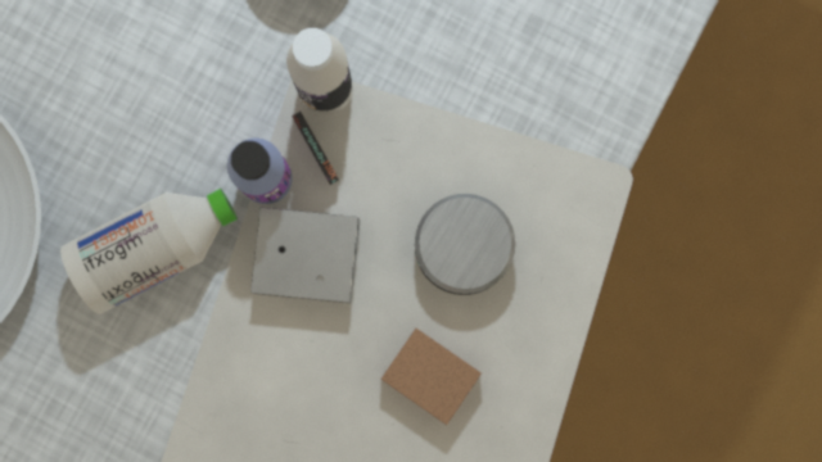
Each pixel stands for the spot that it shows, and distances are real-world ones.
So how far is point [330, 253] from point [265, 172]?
10 centimeters
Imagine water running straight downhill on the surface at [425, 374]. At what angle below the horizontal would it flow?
0°
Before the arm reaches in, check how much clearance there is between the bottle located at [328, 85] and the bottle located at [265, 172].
5 centimeters
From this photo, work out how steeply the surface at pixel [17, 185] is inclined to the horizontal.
33°
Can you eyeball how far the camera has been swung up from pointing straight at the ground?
6°
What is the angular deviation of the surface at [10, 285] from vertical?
53°
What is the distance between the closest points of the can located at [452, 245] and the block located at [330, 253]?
5 centimeters
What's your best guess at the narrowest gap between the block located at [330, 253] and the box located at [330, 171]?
3 centimeters
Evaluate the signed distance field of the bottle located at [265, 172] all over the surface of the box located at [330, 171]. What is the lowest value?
2 centimeters
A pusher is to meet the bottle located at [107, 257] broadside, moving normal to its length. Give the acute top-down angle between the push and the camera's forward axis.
28°
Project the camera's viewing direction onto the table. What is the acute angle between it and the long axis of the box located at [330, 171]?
30°
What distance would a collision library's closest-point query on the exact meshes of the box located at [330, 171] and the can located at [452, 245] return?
8 centimeters
